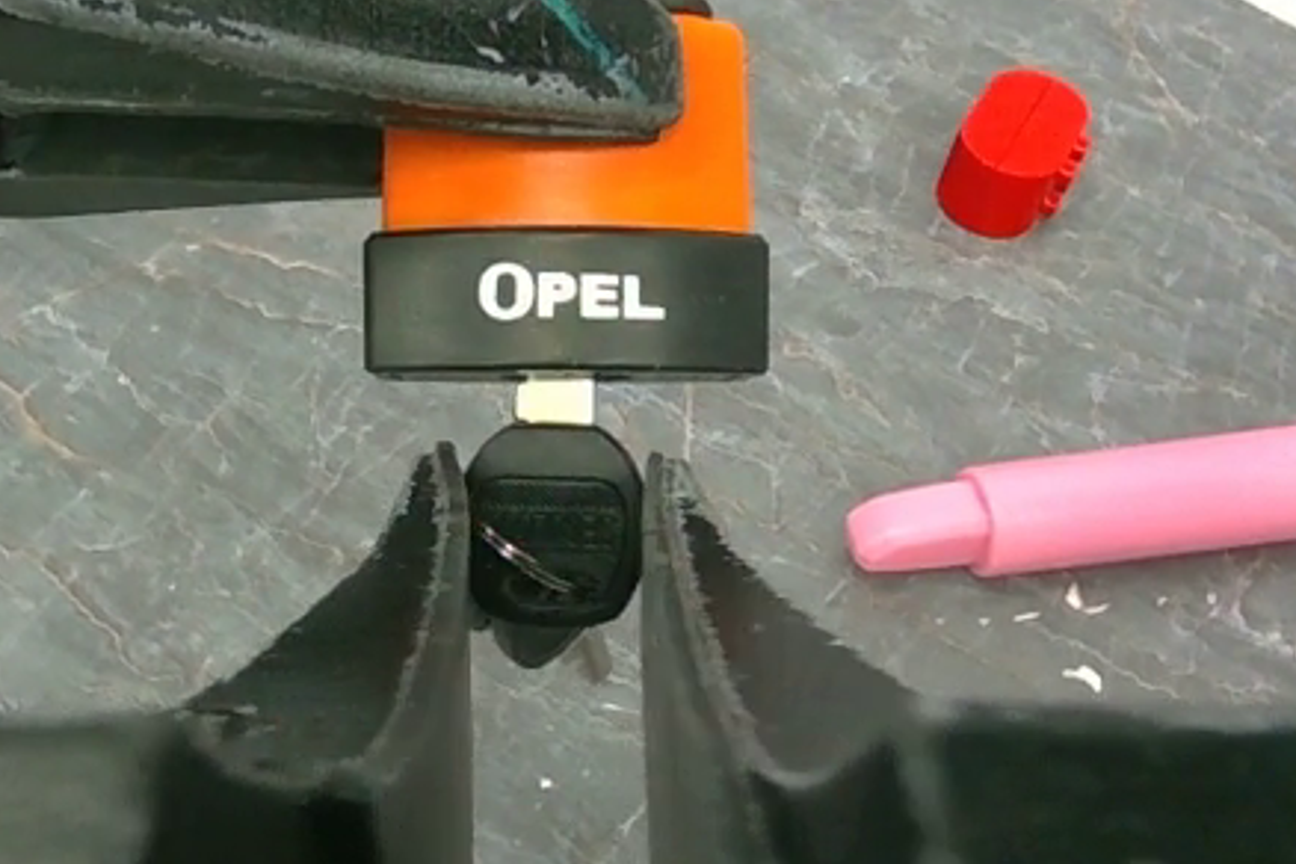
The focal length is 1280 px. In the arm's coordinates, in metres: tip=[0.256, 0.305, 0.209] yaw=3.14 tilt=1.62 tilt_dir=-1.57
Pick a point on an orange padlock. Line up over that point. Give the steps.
Orange padlock: pixel (563, 187)
Where the gripper would land: (572, 482)
Offset right in the image ~ -0.004 m
Offset up in the image ~ 0.019 m
Image right, in the arm's axes = (cos(yaw), sin(yaw)) = (cos(3.14), sin(3.14)) = (-1.000, 0.002)
Image up, in the arm's axes = (-sin(yaw), cos(yaw)) = (-0.002, -1.000)
Move = offset right * image right + offset up * image up = -0.004 * (-1.000, 0.002) + 0.019 * (-0.002, -1.000) = (0.004, -0.019) m
New position = tip + move = (0.256, 0.305) + (0.004, -0.019) = (0.260, 0.286) m
Distance to move = sqrt(0.004**2 + (-0.019)**2) = 0.019 m
Already lined up (within 0.02 m)? 0.019 < 0.02, so yes
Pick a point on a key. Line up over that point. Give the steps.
Key: pixel (548, 513)
Where the gripper would land: (572, 482)
Offset right in the image ~ -0.004 m
Offset up in the image ~ -0.010 m
Image right, in the arm's axes = (cos(yaw), sin(yaw)) = (cos(3.14), sin(3.14)) = (-1.000, 0.002)
Image up, in the arm's axes = (-sin(yaw), cos(yaw)) = (-0.002, -1.000)
Move = offset right * image right + offset up * image up = -0.004 * (-1.000, 0.002) + (-0.010) * (-0.002, -1.000) = (0.004, 0.010) m
New position = tip + move = (0.256, 0.305) + (0.004, 0.010) = (0.260, 0.315) m
Distance to move = sqrt(0.004**2 + 0.010**2) = 0.011 m
Already lined up (within 0.02 m)? 0.011 < 0.02, so yes
